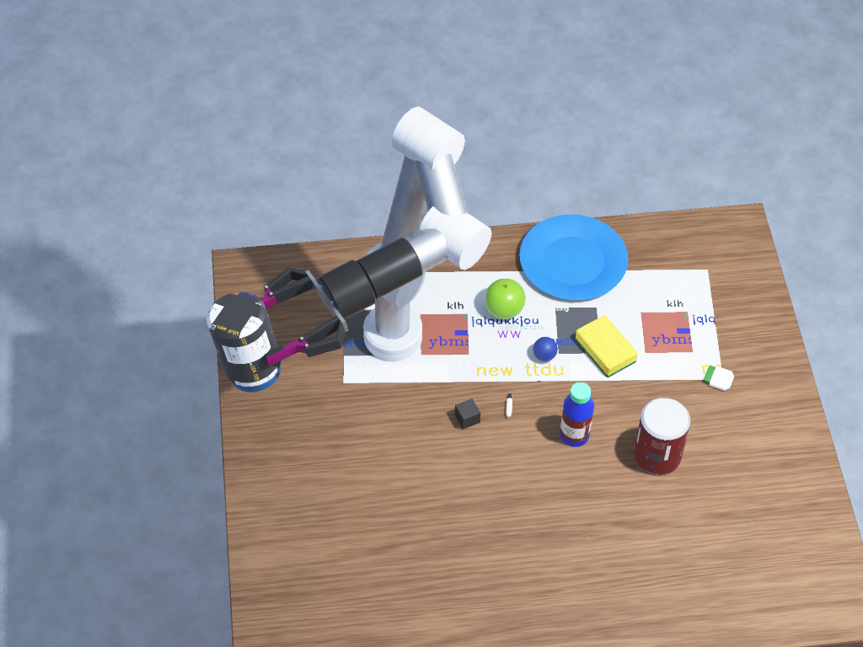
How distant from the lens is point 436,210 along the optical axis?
2.44m

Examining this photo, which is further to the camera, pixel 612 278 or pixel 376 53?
pixel 376 53

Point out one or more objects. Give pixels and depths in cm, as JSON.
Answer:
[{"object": "ball", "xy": [545, 349], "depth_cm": 270.7}, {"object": "sponge", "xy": [606, 346], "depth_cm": 272.0}]

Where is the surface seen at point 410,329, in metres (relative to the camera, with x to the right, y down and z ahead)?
(-0.033, 0.010, 2.728)

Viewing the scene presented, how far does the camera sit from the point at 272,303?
242.3 centimetres

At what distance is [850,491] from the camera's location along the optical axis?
330.8 cm

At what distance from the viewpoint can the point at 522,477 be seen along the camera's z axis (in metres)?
2.61

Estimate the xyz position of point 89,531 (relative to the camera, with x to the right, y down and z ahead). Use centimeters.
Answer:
(-64.9, 39.4, 324.3)

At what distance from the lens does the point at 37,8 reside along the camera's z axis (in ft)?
13.31

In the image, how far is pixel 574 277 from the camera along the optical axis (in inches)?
111.45

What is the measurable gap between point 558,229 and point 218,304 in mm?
753

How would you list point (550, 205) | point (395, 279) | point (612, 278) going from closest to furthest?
point (395, 279)
point (612, 278)
point (550, 205)

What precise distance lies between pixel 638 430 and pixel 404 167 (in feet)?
1.75

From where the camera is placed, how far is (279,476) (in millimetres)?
2611

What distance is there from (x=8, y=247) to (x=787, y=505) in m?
1.84

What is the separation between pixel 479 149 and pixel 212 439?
0.93 m

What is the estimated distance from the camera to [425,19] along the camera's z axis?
4.05 meters

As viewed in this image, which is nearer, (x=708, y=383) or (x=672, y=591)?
(x=672, y=591)
